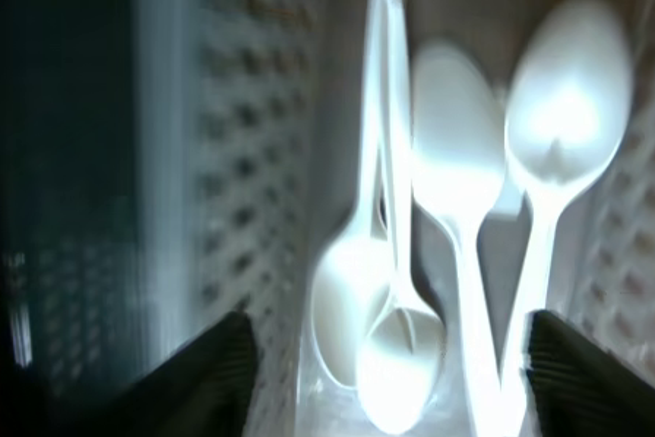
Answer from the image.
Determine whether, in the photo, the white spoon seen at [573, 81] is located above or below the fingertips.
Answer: Above.
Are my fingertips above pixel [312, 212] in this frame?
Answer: No.
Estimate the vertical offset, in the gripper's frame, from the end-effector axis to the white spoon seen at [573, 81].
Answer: Up: 3.4 cm.
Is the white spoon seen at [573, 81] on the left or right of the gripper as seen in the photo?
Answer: Right.
